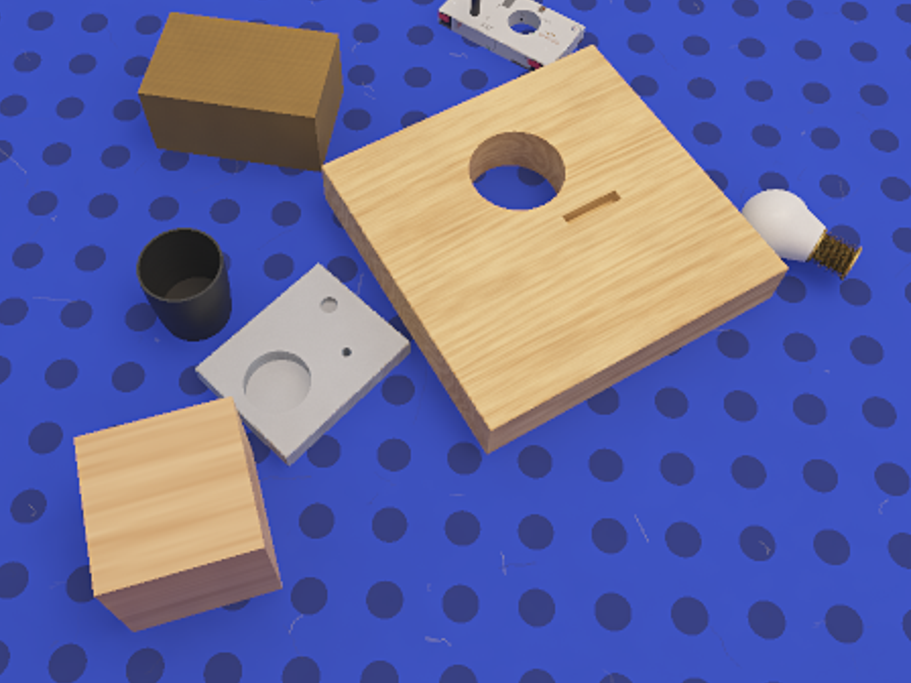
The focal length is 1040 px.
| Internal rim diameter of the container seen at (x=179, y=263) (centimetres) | 3.2 |
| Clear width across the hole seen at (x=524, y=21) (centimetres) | 1.7 |
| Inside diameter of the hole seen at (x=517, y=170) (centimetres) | 4.2 |
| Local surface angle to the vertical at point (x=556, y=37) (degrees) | 89 |
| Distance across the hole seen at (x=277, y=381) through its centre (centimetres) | 2.7 |
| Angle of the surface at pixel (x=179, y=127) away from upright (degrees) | 0 |
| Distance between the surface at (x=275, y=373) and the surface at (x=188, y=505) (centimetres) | 9.1 |
